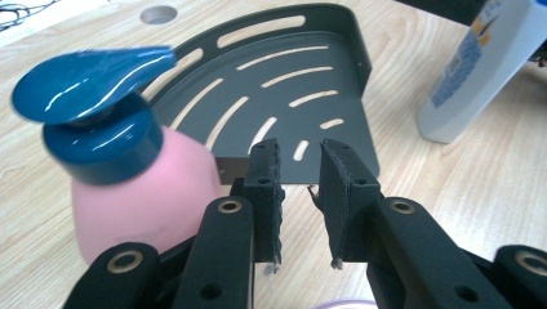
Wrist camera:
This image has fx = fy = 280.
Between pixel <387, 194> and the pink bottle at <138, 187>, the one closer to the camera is the pink bottle at <138, 187>.
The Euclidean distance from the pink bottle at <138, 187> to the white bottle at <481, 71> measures 9 in.
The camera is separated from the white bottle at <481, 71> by 8 in.
